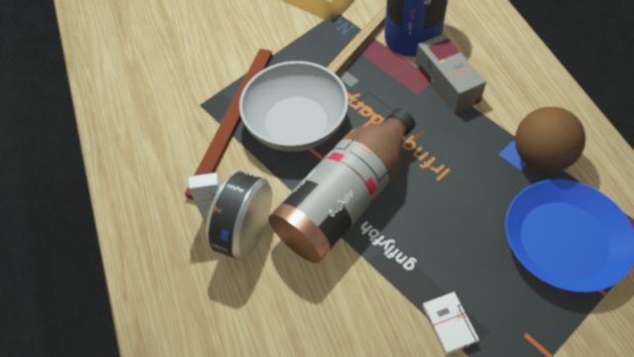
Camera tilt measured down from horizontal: 57°
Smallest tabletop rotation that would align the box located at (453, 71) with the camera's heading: 22°
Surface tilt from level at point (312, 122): 0°
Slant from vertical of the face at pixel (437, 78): 0°
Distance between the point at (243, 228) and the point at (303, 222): 0.057 metres
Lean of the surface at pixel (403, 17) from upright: 0°
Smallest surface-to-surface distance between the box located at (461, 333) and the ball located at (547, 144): 0.165 metres
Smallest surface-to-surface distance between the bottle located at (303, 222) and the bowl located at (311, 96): 0.016 metres
